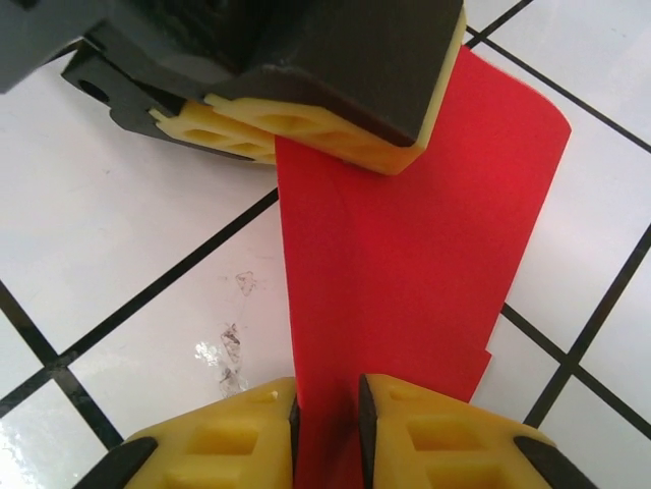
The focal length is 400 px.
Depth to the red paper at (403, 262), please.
As far as I can tell, the red paper is 117 millimeters from the camera.
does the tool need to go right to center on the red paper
yes
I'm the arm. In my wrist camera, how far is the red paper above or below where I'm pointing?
Aligning the fingers with the red paper, as seen in the wrist camera, takes a vertical move of 16 millimeters up.
